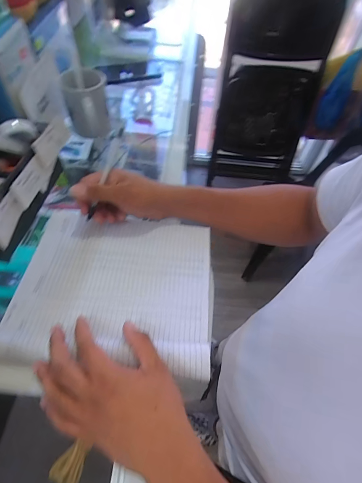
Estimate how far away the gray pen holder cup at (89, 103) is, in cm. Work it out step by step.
Edge pixels: (83, 68), (90, 138)
Actual span ≈ 13.3 cm
Span in the image = √((90 - 83)² + (138 - 68)²) = 70 px
Focal length ≈ 270 px
Distance = focal length × actual span / span in the image = 270 × 13.3 / 70 = 51.3 cm
